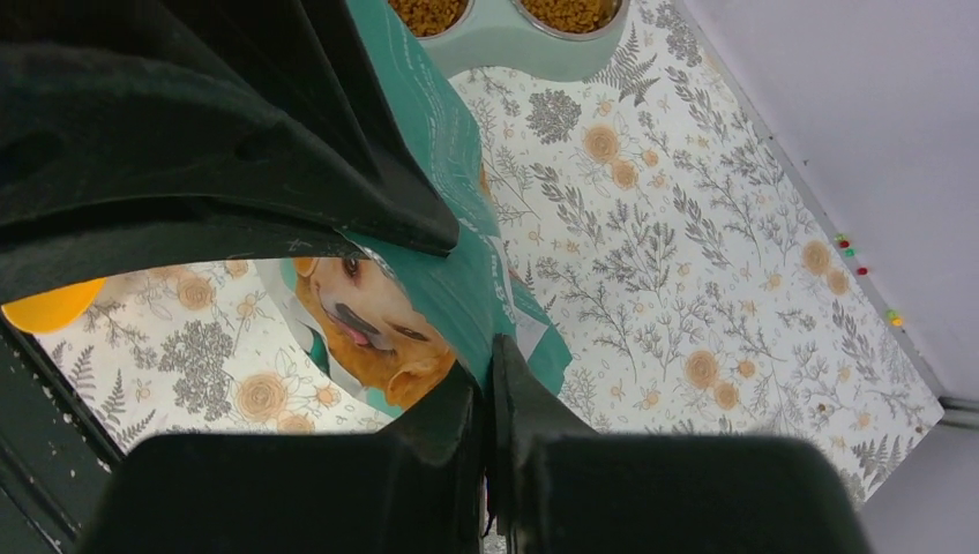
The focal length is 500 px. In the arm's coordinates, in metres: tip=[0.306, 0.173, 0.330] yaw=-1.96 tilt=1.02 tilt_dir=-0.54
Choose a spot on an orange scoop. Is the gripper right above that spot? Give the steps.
Orange scoop: pixel (42, 312)
Spot straight below the gripper: (415, 346)
Gap right in the picture ≈ -0.273 m
Gap up in the picture ≈ 0.026 m
Picture right, in the arm's axes = (cos(yaw), sin(yaw)) = (cos(-1.96), sin(-1.96)) = (-0.379, -0.925)
Picture up, in the arm's axes = (-sin(yaw), cos(yaw)) = (0.925, -0.379)
Move = gap right × picture right + gap up × picture up = -0.273 × (-0.379, -0.925) + 0.026 × (0.925, -0.379) = (0.128, 0.243) m
New position = tip + move = (0.306, 0.173) + (0.128, 0.243) = (0.434, 0.416) m
Length of the move = √(0.128² + 0.243²) = 0.275 m
Lined up (within 0.02 m)? 0.275 ≥ 0.02, so no
